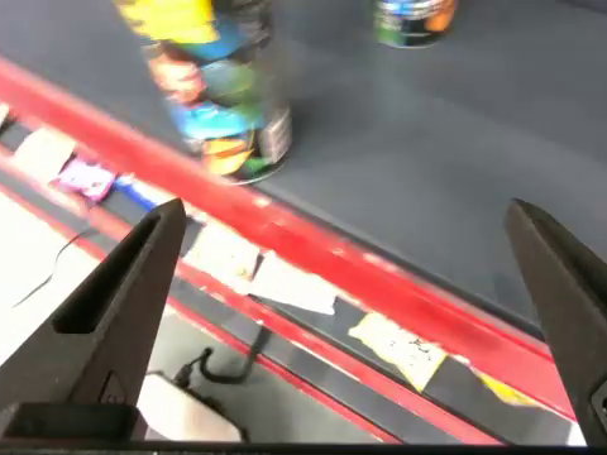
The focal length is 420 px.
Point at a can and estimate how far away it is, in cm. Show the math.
Pixel: (411, 20)
Opposite edges: (376, 24), (449, 24)
Apparent size = 449 - 376 = 73 px
Physical size: about 5.7 cm
Depth = focal length * physical size / apparent size = 420 * 5.7 / 73 = 32.8 cm
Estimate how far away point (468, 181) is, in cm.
28.0
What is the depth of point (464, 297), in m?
0.247
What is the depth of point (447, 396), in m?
0.605
